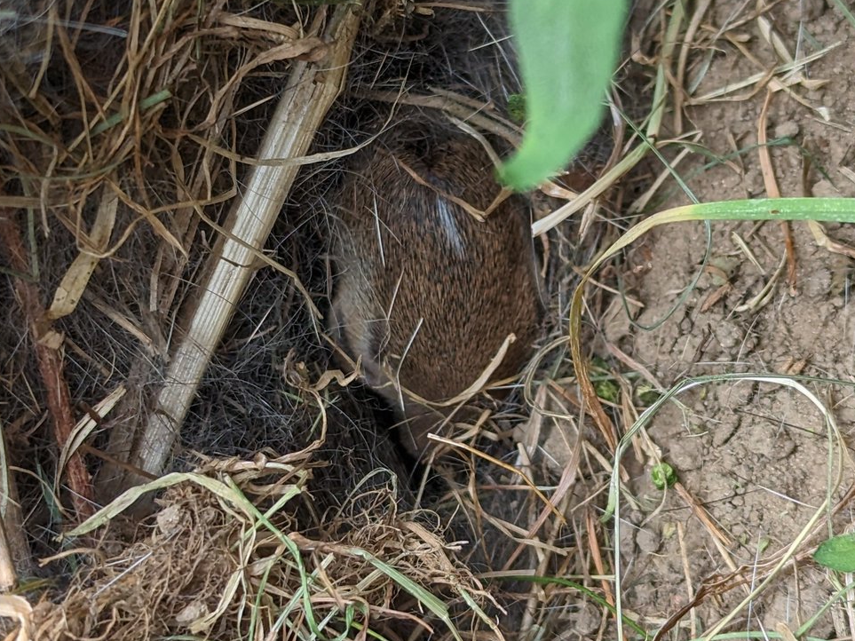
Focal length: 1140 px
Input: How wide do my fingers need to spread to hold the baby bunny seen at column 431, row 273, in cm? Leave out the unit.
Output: 4.9
